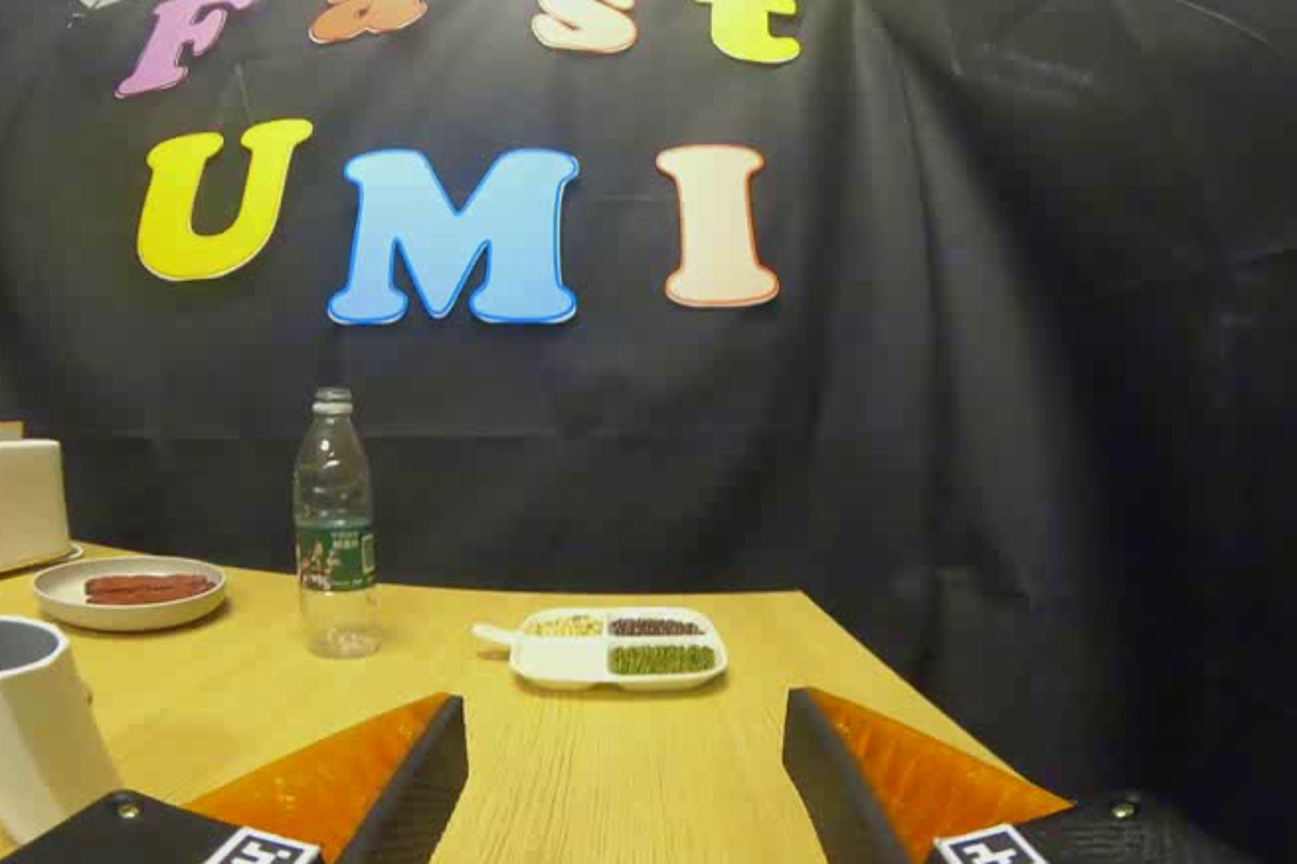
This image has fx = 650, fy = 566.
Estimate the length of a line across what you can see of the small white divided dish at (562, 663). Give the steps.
True size ≈ 14.4 cm
Opposite edges: (509, 648), (724, 648)
Size in pixels = 724 - 509 = 215 px
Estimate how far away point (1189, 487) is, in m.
0.494
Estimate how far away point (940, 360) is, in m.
0.734
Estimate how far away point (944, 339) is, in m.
0.730
